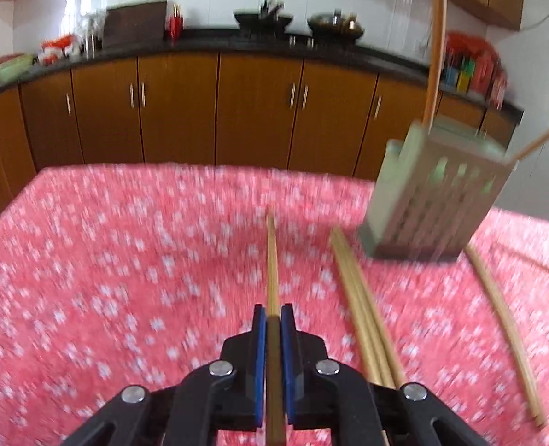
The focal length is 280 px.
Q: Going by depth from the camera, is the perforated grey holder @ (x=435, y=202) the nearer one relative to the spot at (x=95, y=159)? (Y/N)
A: Y
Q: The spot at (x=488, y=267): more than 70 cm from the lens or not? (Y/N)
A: N
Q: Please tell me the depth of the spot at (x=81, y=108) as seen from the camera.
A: 110.4 cm
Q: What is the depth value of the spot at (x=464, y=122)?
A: 134.5 cm
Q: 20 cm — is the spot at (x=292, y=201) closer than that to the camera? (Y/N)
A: N
